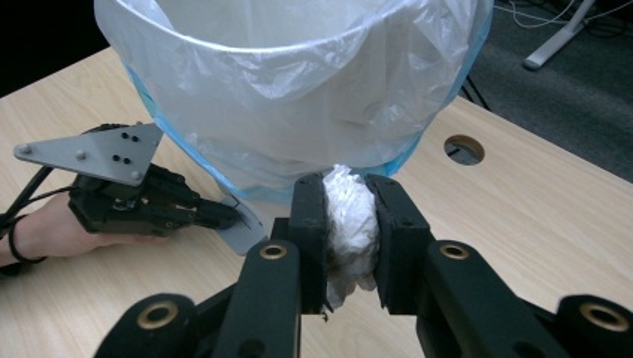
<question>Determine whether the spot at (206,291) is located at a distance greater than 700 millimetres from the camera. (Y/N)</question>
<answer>N</answer>
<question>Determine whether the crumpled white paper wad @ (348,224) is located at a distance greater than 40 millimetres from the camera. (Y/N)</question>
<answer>Y</answer>
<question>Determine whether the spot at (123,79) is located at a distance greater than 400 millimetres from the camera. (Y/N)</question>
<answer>Y</answer>
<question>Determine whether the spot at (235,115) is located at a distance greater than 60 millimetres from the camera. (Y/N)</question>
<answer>Y</answer>
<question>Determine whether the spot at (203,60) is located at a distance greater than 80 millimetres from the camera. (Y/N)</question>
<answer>Y</answer>
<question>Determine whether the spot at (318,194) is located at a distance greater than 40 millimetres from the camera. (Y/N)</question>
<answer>Y</answer>
